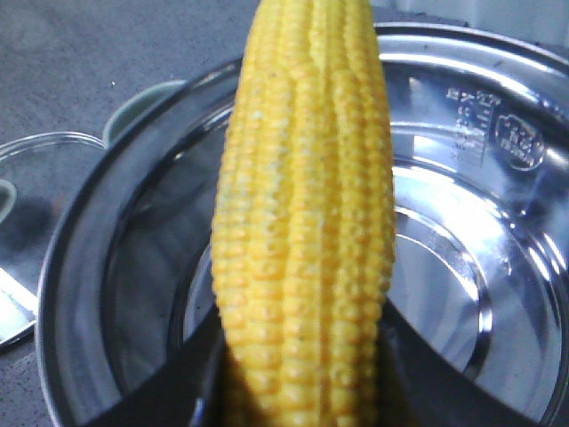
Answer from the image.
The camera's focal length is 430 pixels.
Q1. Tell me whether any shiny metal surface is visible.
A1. Yes, there is.

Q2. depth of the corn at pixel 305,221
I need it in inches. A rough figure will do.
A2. 3 inches

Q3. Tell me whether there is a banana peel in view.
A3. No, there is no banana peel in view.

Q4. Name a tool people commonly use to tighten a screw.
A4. A screwdriver

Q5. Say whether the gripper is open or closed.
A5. The gripper's fingers can't be seen clearly, so I can't tell if it is open or closed.

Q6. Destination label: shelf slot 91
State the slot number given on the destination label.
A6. Slot 91

